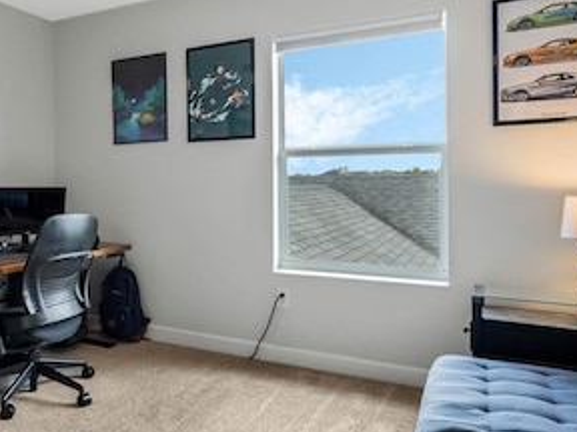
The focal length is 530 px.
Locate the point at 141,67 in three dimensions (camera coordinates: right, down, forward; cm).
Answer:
(-109, -111, 370)

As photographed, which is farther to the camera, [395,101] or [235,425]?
[395,101]

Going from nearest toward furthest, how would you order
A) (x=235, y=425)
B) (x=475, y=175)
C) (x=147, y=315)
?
1. (x=235, y=425)
2. (x=475, y=175)
3. (x=147, y=315)

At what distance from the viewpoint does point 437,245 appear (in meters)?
3.35

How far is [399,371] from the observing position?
3.31 m

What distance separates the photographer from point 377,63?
3.38m

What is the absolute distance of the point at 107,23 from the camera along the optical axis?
149 inches

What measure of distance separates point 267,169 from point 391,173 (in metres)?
0.74

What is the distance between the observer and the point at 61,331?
2615mm

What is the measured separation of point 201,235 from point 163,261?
14.9 inches

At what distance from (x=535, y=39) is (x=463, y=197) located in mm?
863

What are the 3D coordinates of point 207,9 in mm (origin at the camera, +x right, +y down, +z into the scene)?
(-573, -1438, 3543)

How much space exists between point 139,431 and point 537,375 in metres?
1.65

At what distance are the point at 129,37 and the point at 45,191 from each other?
1327 mm

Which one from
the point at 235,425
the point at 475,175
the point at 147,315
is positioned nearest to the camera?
the point at 235,425

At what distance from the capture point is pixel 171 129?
3.68 metres

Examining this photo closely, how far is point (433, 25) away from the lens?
3.24 m

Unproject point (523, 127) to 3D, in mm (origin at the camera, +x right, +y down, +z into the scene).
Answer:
(1142, -471, 3069)

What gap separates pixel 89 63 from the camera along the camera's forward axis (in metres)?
3.87

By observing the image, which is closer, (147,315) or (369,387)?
(369,387)

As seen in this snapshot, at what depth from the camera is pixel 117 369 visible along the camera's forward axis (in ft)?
10.4

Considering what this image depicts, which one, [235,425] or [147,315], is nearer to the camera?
[235,425]

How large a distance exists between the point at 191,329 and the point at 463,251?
1.81 meters
